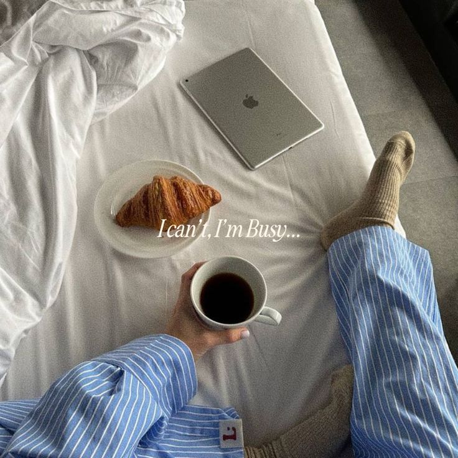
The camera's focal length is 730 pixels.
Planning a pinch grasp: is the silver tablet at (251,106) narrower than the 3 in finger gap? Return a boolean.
false
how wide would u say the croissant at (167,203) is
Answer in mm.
approx. 78 mm
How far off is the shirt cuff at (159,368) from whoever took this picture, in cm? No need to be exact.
approx. 101 cm
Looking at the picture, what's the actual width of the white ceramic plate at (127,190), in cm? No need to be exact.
approx. 18 cm
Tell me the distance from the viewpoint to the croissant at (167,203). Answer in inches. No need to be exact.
approx. 43 in
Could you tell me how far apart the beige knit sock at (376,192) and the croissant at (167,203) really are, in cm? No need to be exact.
approx. 35 cm
